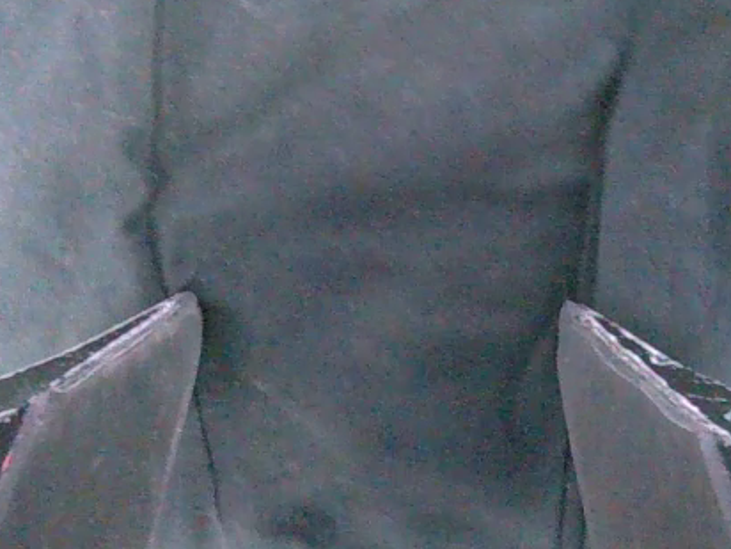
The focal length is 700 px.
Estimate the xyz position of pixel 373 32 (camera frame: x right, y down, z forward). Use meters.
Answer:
(0.002, -0.047, 0.134)

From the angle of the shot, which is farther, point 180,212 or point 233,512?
point 233,512

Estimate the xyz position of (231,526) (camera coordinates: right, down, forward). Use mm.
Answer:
(-31, 59, 167)

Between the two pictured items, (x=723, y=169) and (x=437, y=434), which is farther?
(x=437, y=434)

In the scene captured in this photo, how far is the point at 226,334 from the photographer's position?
15.4cm

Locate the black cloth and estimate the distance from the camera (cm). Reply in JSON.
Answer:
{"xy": [389, 123], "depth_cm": 13.6}

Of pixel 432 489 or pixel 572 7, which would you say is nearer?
pixel 572 7

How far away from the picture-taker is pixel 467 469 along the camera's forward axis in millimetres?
157

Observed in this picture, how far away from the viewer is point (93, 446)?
10.3 centimetres

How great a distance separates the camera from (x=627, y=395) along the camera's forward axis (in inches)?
3.98

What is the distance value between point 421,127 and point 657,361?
6.2 cm

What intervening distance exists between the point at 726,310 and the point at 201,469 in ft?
0.395

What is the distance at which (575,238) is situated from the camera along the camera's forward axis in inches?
5.59

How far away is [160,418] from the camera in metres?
0.129

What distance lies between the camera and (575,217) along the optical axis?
14.1cm

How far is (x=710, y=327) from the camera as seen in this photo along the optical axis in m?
0.140

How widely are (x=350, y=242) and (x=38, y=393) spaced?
0.225ft
